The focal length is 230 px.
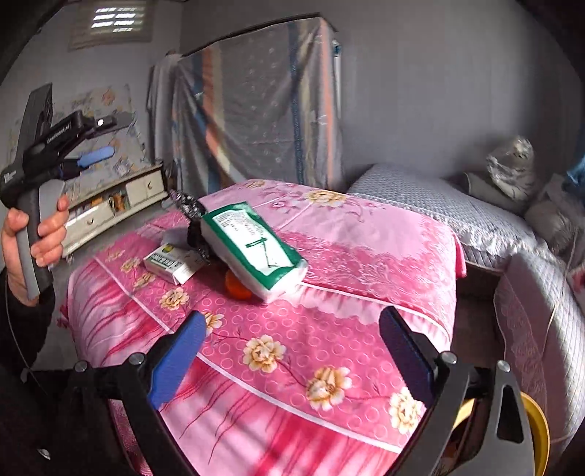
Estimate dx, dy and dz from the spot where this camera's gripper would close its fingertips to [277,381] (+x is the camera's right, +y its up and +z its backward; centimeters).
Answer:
(-1.6, -9.8, -7.1)

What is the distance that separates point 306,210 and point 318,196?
97 millimetres

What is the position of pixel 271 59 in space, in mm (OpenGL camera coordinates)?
(-144, 1341, -1165)

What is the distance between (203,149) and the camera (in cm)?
181.3

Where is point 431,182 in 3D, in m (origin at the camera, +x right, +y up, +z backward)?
(1.004, 0.479, -1.349)

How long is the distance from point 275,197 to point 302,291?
386mm

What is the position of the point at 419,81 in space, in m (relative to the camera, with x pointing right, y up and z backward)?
(1.012, 1.326, -1.190)

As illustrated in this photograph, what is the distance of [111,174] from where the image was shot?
1721mm

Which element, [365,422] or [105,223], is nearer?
[365,422]

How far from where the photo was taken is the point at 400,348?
0.080 metres

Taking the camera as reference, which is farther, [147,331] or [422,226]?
[422,226]

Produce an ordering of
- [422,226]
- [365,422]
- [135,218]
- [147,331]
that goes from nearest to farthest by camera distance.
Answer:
[365,422], [147,331], [422,226], [135,218]

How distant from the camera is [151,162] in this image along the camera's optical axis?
85.04 inches

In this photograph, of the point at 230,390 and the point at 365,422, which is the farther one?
the point at 230,390

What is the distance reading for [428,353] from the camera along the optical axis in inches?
2.59

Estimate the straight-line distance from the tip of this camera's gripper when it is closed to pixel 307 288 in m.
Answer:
0.201

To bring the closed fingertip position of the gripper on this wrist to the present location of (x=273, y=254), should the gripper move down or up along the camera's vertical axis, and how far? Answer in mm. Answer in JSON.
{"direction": "up", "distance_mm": 30}

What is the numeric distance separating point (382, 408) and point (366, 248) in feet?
0.956

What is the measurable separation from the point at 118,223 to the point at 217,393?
255.3 cm

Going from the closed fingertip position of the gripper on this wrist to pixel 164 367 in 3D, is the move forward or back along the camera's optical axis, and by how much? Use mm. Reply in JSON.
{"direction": "back", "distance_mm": 65}

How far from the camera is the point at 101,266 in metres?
0.370

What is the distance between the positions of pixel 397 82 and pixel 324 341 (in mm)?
1951

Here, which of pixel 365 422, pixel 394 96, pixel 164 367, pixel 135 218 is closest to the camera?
pixel 164 367

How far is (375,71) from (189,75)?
5.411 feet

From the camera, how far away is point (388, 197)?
3.242 feet

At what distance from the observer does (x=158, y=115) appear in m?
1.840

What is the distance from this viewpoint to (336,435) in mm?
147
